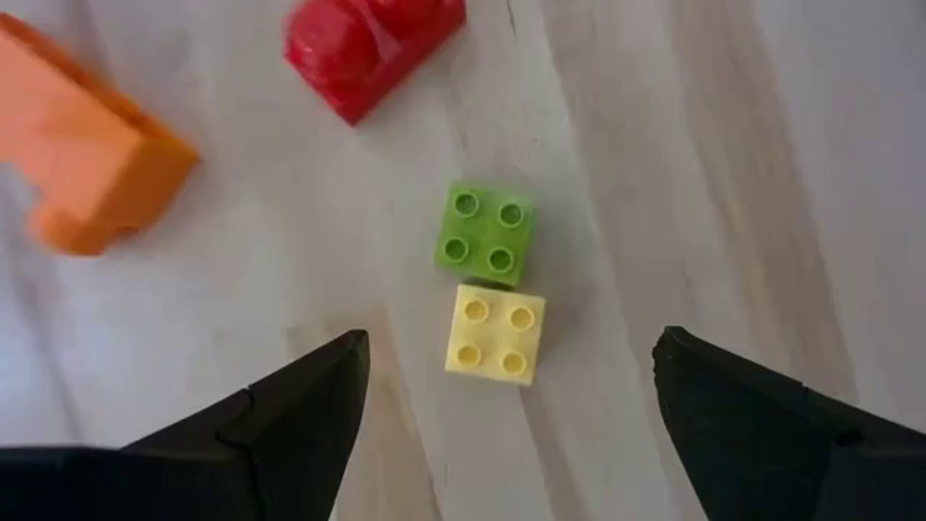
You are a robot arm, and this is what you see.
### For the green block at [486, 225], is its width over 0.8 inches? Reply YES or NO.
YES.

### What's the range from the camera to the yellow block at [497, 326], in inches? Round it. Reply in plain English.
7 inches or so.

